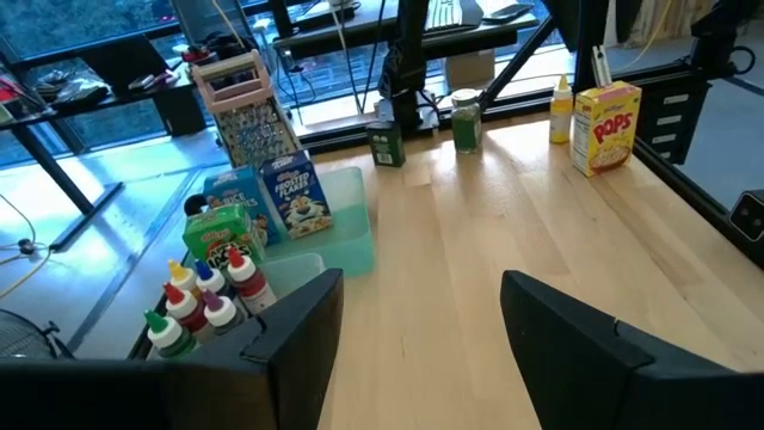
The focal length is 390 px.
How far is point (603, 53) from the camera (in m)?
0.709
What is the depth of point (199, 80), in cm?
61.9
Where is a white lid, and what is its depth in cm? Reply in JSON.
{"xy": [165, 338], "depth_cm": 37.9}
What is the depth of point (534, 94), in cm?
81.8
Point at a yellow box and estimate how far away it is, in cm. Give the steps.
Pixel: (605, 105)
Edge pixels: (600, 172), (609, 87)
Size in pixels = √((609 - 600)² + (172 - 87)²) = 85 px
Real size ≈ 12.7 cm
Distance from the camera = focal length · real size / size in pixels = 390 · 12.7 / 85 = 58.3 cm
